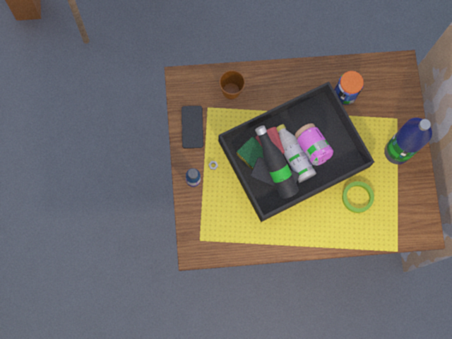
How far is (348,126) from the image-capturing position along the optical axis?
2.411 m

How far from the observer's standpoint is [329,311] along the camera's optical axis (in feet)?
10.041

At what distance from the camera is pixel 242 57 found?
10.830ft

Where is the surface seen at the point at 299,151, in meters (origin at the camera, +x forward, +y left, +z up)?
(2.369, -0.234, 0.057)

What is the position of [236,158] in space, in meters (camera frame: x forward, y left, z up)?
(2.417, -0.033, 0.035)

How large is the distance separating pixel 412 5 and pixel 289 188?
1.508 m

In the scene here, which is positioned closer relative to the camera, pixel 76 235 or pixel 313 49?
pixel 76 235

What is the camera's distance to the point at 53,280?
305.1 cm

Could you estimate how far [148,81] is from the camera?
3260 mm

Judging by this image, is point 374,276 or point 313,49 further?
point 313,49

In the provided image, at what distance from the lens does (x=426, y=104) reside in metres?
2.658

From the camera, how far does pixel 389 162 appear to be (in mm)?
2435

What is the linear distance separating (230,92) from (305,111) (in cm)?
25.4

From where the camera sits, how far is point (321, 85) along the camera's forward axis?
2.408 metres

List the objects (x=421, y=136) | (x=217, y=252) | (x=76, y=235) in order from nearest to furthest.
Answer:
(x=421, y=136), (x=217, y=252), (x=76, y=235)

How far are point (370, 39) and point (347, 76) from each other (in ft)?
3.435

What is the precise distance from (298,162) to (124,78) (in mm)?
1182

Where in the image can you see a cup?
(232, 84)
